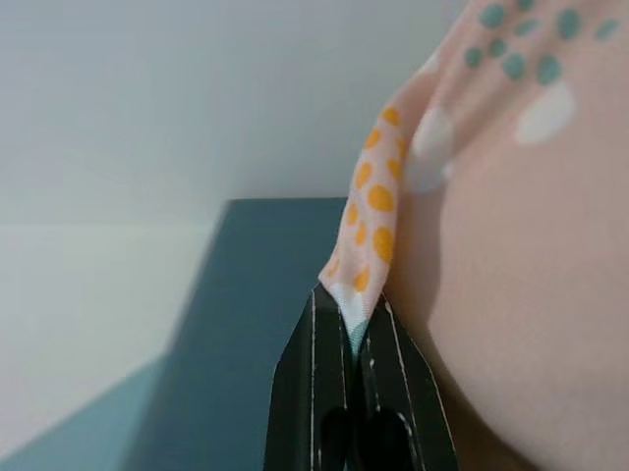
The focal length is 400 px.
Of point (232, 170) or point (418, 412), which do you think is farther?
point (232, 170)

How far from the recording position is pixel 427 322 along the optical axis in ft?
0.289

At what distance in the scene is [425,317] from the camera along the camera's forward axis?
0.290 ft

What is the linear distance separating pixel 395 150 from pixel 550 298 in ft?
0.159

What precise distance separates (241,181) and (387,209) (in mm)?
723

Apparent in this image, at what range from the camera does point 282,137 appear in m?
0.773

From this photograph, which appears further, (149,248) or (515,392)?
(149,248)

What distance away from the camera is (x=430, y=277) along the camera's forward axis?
0.320 feet

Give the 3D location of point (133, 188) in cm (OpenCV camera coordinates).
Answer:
(-36.1, -8.7, 78.1)

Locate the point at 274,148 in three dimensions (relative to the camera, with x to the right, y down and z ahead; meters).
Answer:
(-0.084, -0.165, 0.779)

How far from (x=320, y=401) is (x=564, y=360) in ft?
0.159

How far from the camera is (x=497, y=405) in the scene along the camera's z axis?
9.2 cm

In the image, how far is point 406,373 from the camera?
0.246 feet

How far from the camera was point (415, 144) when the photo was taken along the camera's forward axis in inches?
4.05

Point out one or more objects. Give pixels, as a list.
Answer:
- dark teal headboard [247,325]

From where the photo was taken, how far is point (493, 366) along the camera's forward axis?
0.085 metres

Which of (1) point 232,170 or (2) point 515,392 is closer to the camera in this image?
(2) point 515,392
